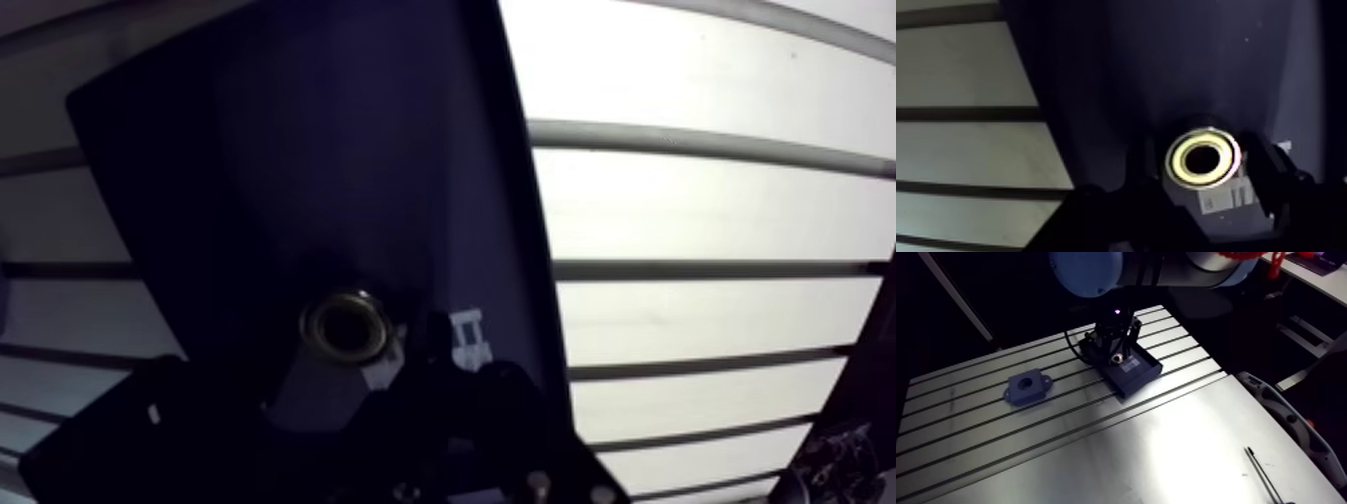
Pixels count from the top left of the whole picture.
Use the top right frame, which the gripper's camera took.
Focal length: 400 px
How far into the scene is the bearing at (1205, 158), counting from the camera, in inches? Number only. 7.0
Who is nearer to the camera, the surface at (1279, 219) or the dark shallow tray at (1114, 38)? surface at (1279, 219)
Estimate how far from the lens the surface at (1169, 123) is. Answer in inches. Number only. 6.9
In this picture, how far from the camera is the surface at (1169, 153), in inches? Number only. 6.8
Camera distance of the surface at (1004, 74), in inches? Number only. 6.7
